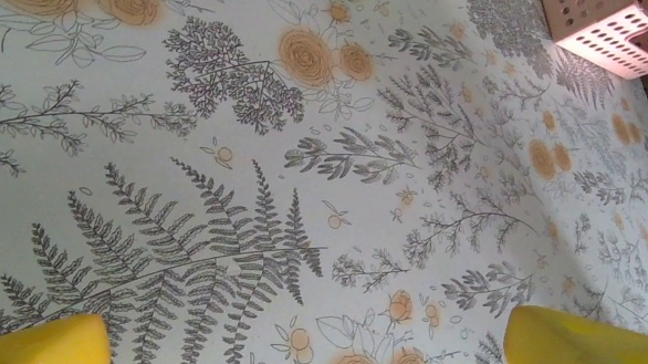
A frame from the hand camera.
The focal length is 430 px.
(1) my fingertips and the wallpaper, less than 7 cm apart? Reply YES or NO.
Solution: NO.
